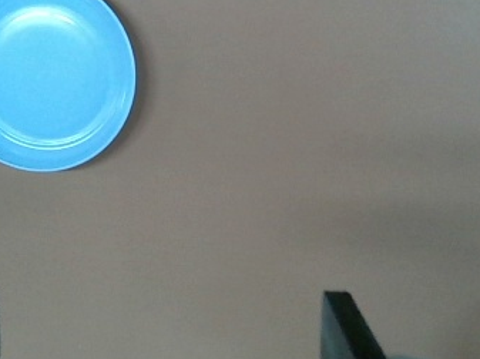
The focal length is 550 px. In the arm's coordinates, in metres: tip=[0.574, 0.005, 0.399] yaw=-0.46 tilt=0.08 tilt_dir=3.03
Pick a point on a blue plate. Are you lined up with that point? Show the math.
Blue plate: at (34, 57)
Where the gripper would land: (215, 106)
Gap right in the picture ≈ -0.183 m
Gap up in the picture ≈ 0.050 m
Picture right, in the arm's axes = (cos(yaw), sin(yaw)) = (cos(-0.46), sin(-0.46)) = (0.896, -0.444)
Picture up, in the arm's axes = (-sin(yaw), cos(yaw)) = (0.444, 0.896)
Move = gap right × picture right + gap up × picture up = -0.183 × (0.896, -0.444) + 0.050 × (0.444, 0.896) = (-0.142, 0.126) m
Goal = tip + move = (0.574, 0.005) + (-0.142, 0.126) = (0.432, 0.131) m
Distance to move = √((-0.142)² + 0.126²) = 0.190 m
Lined up (within 0.02 m)? 0.190 ≥ 0.02, so no
